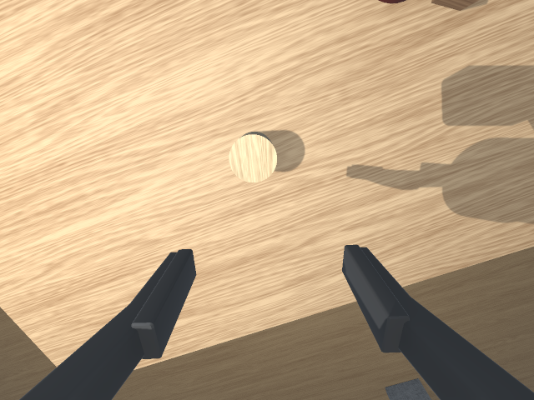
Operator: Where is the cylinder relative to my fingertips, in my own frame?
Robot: Left: 0.015 m, then up: 0.014 m, then forward: 0.174 m.
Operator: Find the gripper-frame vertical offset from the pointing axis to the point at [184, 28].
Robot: Up: 0.157 m.
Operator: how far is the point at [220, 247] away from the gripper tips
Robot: 0.294 m.
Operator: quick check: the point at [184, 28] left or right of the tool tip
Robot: Left.
